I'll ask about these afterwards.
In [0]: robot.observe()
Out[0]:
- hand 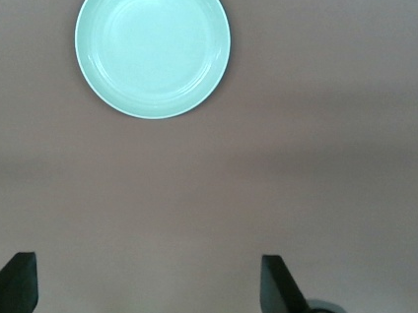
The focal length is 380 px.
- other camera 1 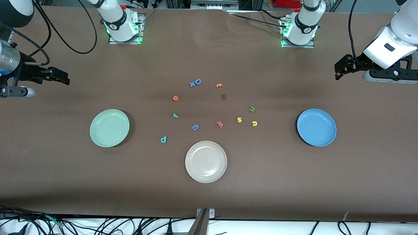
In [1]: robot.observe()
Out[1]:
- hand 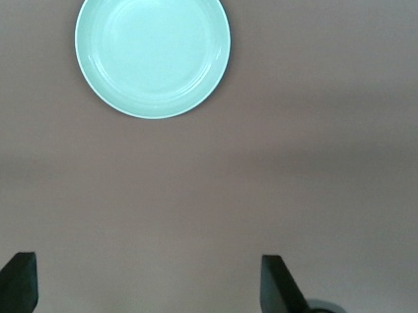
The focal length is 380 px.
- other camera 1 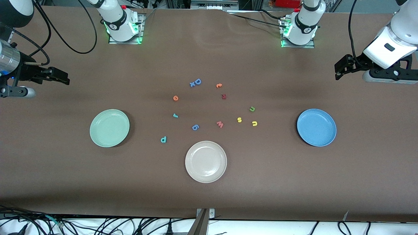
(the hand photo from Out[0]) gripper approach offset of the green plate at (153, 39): 361 millimetres.
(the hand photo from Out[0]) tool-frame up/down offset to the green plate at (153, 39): 132 millimetres up.
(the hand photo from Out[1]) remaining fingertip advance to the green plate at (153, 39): 361 millimetres.
